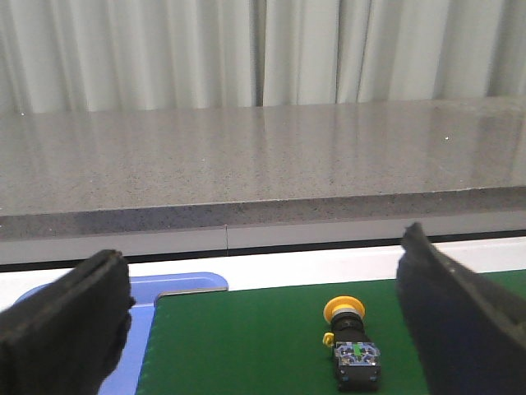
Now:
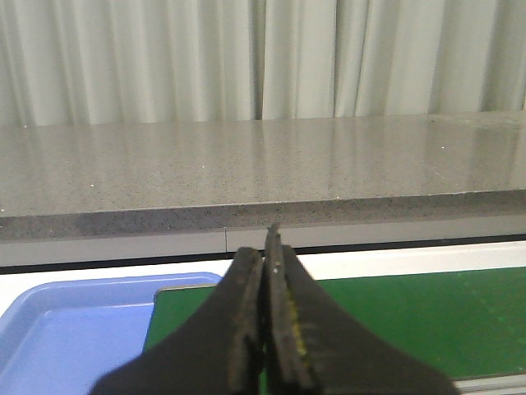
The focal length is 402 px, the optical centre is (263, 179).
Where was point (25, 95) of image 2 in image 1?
[22, 83]
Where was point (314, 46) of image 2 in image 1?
[316, 30]
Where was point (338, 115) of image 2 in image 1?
[340, 101]
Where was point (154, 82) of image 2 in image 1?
[152, 68]
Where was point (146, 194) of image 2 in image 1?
[146, 191]
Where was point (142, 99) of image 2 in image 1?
[141, 86]
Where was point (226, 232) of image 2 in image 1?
[227, 229]
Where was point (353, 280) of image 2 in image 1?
[355, 284]
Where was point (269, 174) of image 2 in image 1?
[270, 168]
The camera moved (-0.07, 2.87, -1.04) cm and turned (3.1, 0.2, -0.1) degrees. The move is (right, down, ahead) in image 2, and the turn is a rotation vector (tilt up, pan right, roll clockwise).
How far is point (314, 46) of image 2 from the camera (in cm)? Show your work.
Same point in image 1: (316, 30)
Lens distortion: small
With the camera's turn undone = (316, 30) rotated by (-3.1, -0.2, 0.1) degrees = (314, 54)
Shift in y = 54 - 46 = 8 px, too small to triangulate
Depth by eye ≈ 116.2 cm
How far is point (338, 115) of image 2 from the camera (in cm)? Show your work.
Same point in image 1: (340, 101)
Lens distortion: small
With the camera's turn undone = (340, 101) rotated by (-3.1, -0.2, 0.1) degrees = (338, 124)
Shift in y = 124 - 115 = 9 px, too small to triangulate
Depth by eye ≈ 125.0 cm
